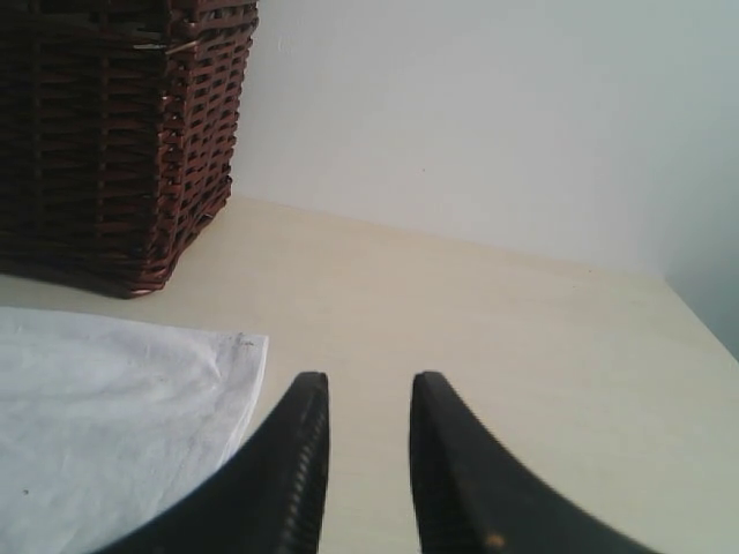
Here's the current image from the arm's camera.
### Find how much the basket at (105, 139) is above or below the end effector axis, per the wrist camera. Tell me briefly.
Just 0.8 cm up.

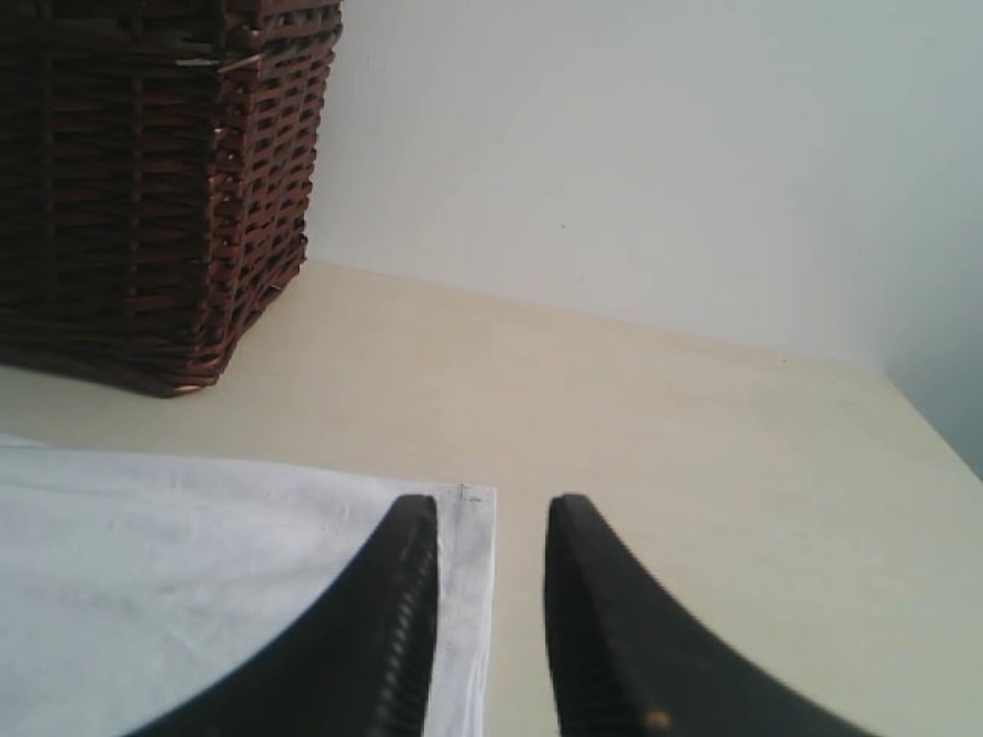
### Find how much the basket at (140, 185) is above or below the end effector axis, per the wrist camera. Tell me briefly.
Just 0.8 cm up.

